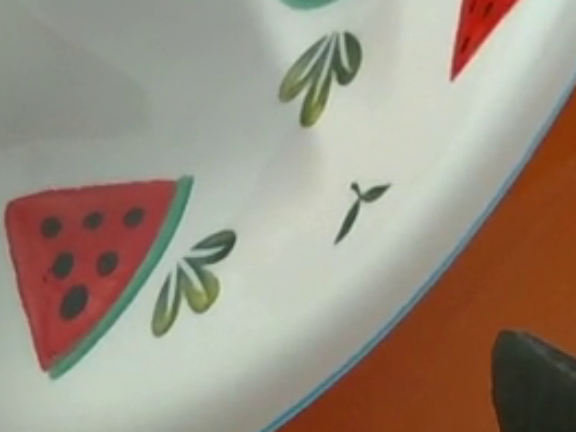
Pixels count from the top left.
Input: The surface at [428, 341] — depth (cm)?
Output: I'd estimate 23.8 centimetres.
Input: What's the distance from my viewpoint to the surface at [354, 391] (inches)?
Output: About 9.3 inches.
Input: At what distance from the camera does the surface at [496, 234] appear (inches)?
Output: I'd estimate 9.8 inches.
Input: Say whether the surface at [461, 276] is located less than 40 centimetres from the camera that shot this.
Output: yep
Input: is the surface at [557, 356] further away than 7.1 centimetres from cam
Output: yep
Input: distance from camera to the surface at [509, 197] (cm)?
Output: It's about 25.3 centimetres away.
